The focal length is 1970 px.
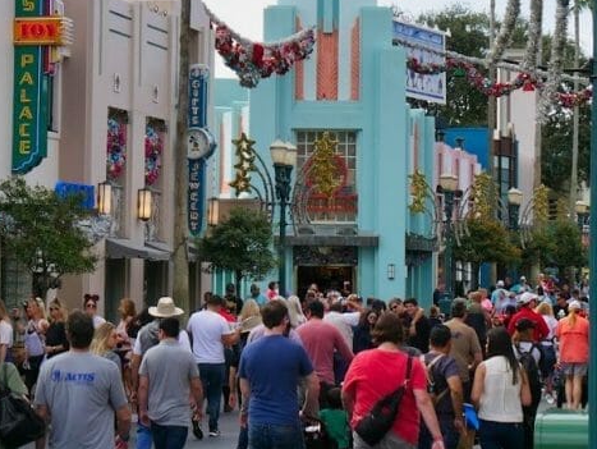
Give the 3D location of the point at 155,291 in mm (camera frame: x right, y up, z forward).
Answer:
(-3438, -1599, 47388)

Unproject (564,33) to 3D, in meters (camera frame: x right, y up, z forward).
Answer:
(1.84, 1.32, 13.75)

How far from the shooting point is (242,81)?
47.9m

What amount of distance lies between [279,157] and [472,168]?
40.7 m

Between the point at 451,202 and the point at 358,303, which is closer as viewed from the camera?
the point at 358,303

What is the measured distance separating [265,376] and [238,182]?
109 feet

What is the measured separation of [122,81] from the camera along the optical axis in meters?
43.2

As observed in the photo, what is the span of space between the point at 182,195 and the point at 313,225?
20567mm

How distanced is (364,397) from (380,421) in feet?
0.80

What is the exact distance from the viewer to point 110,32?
140ft

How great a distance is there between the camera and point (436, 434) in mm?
13858

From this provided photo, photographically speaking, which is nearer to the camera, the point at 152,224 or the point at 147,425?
the point at 147,425

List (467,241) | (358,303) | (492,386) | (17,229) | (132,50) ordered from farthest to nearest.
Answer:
(467,241) → (132,50) → (17,229) → (358,303) → (492,386)

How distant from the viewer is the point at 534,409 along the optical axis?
73.6 feet

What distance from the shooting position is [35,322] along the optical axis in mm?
27346

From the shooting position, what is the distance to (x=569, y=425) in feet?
40.8

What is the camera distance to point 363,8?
63.3 meters

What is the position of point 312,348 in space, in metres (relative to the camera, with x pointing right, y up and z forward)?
(0.13, -1.14, 18.17)

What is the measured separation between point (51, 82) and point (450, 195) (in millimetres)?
19883

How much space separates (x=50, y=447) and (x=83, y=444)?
22 cm

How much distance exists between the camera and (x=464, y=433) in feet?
54.4

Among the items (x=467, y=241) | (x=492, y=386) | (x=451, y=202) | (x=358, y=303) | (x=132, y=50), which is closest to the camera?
(x=492, y=386)

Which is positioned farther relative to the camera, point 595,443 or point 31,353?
point 31,353
